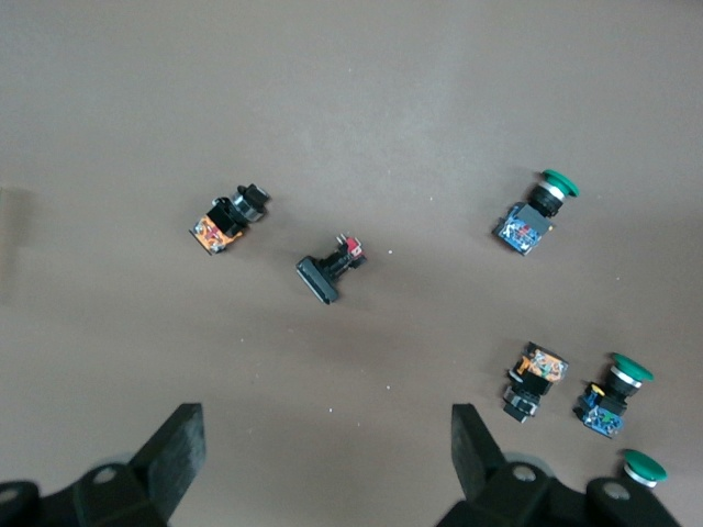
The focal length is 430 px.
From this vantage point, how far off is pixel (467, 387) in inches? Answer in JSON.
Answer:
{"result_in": 17.5}
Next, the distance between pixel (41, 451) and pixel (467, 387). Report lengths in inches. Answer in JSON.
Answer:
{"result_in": 19.2}
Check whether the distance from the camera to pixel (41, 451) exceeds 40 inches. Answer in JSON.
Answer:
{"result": false}
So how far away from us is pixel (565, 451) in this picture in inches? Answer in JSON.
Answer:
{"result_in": 17.8}
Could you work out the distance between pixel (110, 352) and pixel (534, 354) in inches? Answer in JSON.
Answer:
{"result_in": 17.5}
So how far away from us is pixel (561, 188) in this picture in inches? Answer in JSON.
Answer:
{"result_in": 15.2}
